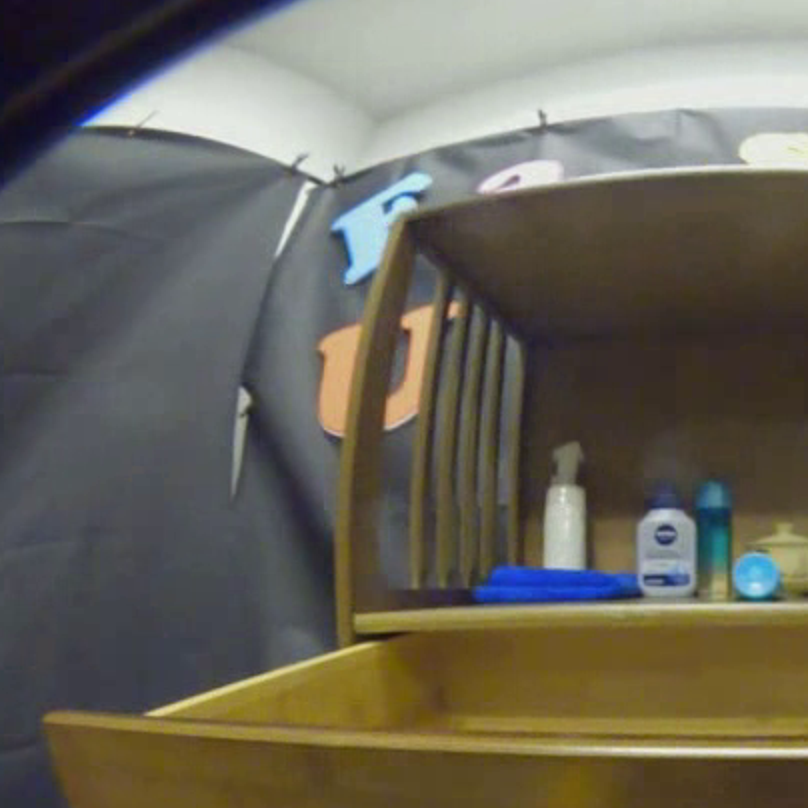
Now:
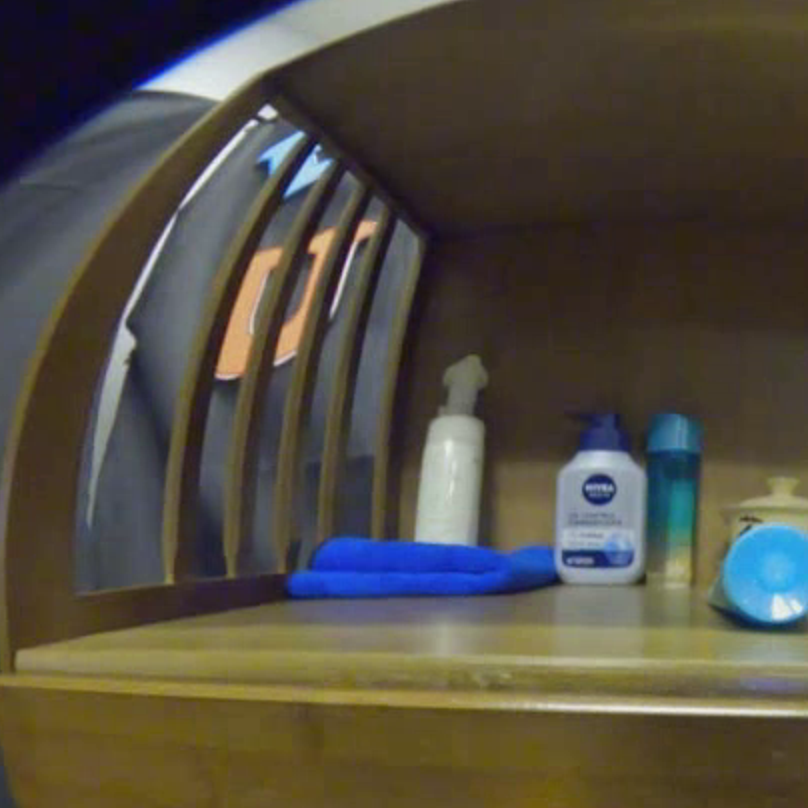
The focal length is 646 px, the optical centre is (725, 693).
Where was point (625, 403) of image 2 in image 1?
[677, 468]
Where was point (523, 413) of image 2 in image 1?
[609, 479]
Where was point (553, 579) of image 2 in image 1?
[637, 593]
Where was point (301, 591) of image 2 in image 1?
[482, 598]
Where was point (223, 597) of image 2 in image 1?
[438, 596]
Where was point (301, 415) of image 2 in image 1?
[456, 478]
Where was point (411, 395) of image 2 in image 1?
[530, 463]
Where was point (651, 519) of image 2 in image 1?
[700, 553]
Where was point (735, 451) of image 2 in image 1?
[754, 502]
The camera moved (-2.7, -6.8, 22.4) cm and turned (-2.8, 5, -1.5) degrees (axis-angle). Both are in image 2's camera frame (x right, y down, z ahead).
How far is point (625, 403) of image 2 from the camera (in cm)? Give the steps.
In image 1: (677, 468)
Lens distortion: too large to triangulate
Depth ≈ 43.8 cm
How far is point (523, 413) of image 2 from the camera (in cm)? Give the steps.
In image 1: (609, 479)
Lens distortion: too large to triangulate
Depth ≈ 43.6 cm
